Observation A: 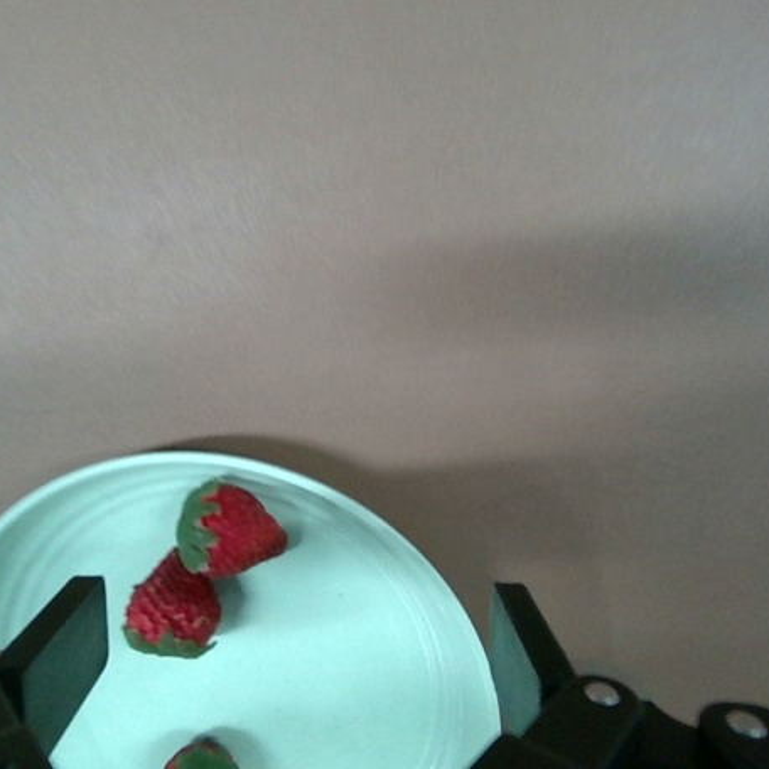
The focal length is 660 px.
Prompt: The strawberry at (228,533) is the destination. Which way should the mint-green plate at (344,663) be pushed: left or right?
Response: left

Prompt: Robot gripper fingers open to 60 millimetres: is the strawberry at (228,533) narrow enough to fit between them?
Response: yes

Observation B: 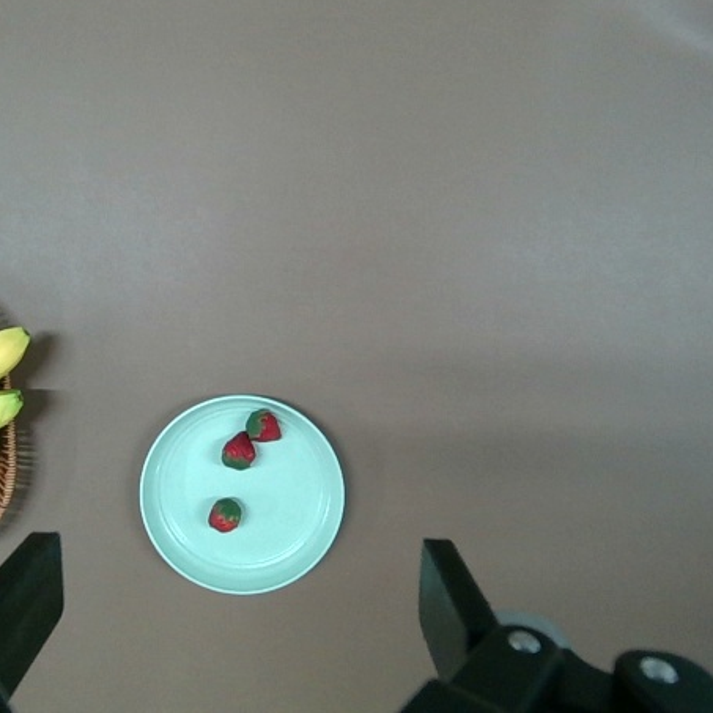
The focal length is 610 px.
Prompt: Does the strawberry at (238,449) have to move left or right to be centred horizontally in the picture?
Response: right

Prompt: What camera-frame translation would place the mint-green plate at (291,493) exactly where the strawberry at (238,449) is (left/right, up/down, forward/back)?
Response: left 51 millimetres, up 49 millimetres, back 30 millimetres

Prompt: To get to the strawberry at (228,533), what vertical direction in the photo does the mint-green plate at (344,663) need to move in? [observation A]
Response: up

